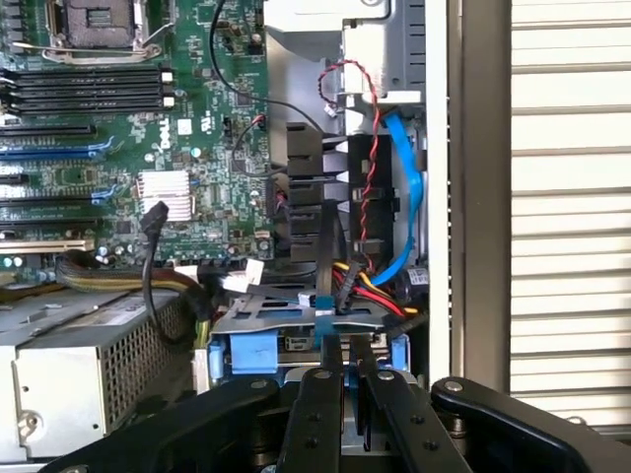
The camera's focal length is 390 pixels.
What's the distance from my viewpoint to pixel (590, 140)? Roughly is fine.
38 centimetres
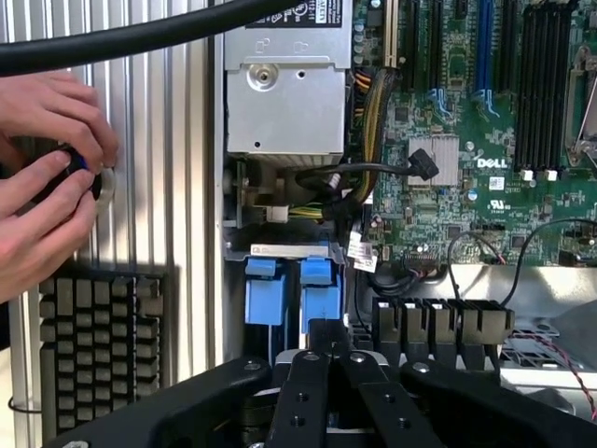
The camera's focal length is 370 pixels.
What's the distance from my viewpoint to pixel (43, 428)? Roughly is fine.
37 centimetres
